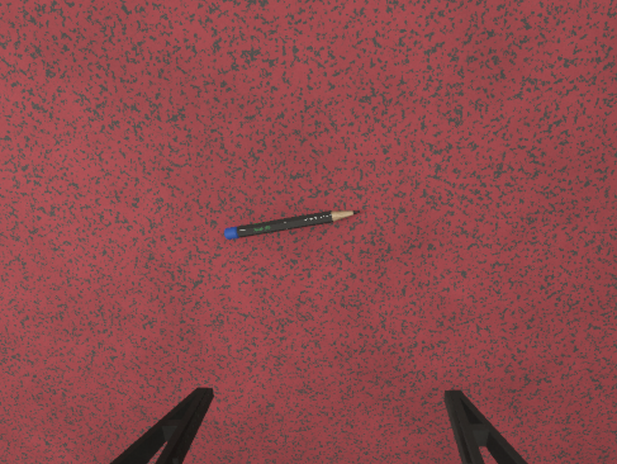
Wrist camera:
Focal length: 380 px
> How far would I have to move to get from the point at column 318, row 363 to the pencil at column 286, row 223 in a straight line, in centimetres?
Roughly 10.9 cm.
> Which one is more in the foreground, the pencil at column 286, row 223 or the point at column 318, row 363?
The pencil at column 286, row 223.
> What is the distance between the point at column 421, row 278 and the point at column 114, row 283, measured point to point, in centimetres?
Roughly 21.1 cm.
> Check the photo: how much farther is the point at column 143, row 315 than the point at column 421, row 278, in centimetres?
Roughly 3.8 cm.
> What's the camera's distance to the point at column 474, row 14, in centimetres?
Roughly 19.5 cm.
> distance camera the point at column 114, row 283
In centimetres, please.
Roughly 27.6 cm.
